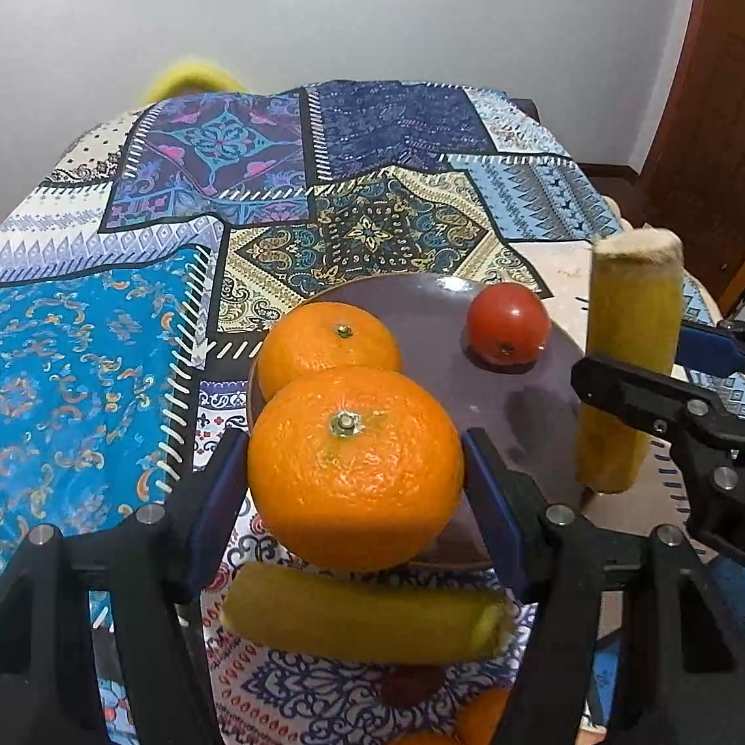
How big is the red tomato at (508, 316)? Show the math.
Physical size ~ 4.6 cm
Opposite edges: (508, 282), (508, 364)
Size in pixels = 364 - 282 = 82 px
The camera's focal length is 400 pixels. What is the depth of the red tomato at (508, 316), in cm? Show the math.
Depth = focal length * physical size / size in pixels = 400 * 4.6 / 82 = 22.4 cm
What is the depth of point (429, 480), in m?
0.094
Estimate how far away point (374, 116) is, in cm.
42.5
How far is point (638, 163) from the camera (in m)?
1.630
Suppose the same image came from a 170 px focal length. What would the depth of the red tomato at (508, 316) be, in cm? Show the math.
Depth = focal length * physical size / size in pixels = 170 * 4.6 / 82 = 9.5 cm
